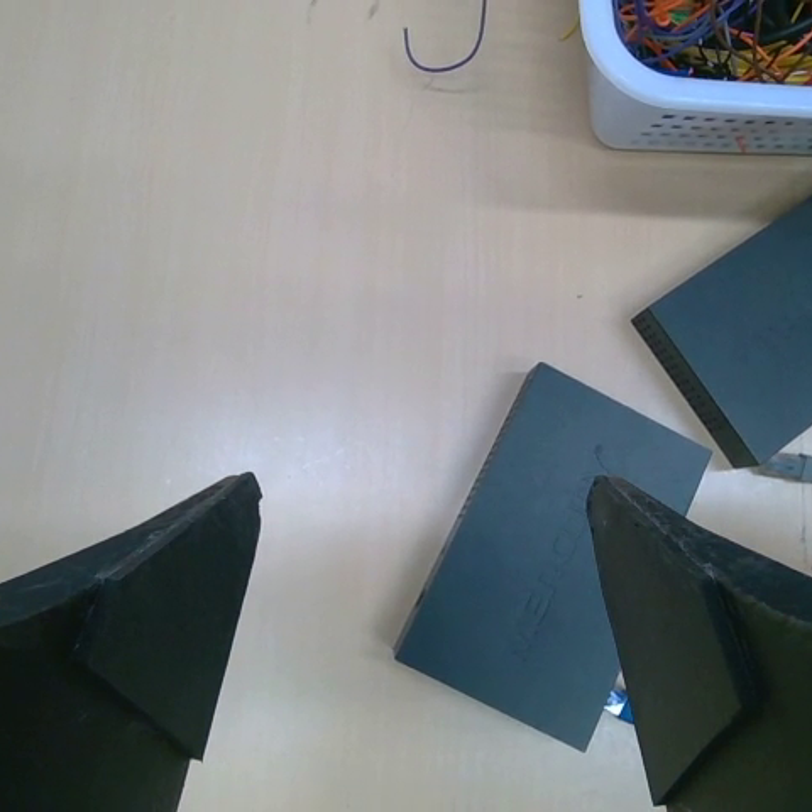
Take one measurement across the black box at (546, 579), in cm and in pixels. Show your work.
True size ≈ 15.4 cm
Edge pixels: (487, 703), (628, 410)
Apparent size = √((628 − 487)² + (703 − 410)²) = 325 px
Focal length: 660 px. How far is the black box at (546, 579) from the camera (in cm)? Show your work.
Depth = focal length × true size ÷ apparent size = 660 × 15.4 ÷ 325 = 31.3 cm
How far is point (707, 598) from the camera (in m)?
0.086
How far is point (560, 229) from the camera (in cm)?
36.5
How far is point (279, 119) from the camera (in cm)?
35.6
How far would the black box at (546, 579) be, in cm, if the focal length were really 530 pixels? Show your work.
Depth = focal length × true size ÷ apparent size = 530 × 15.4 ÷ 325 = 25.1 cm
